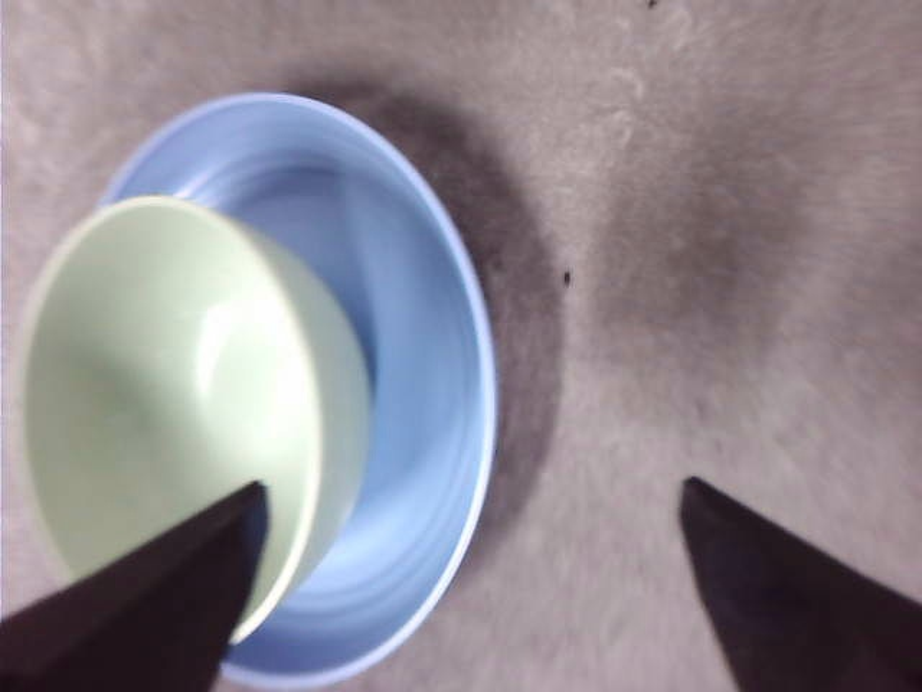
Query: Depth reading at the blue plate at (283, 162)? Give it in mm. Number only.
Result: 236
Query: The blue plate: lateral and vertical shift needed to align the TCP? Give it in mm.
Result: left: 69 / up: 48
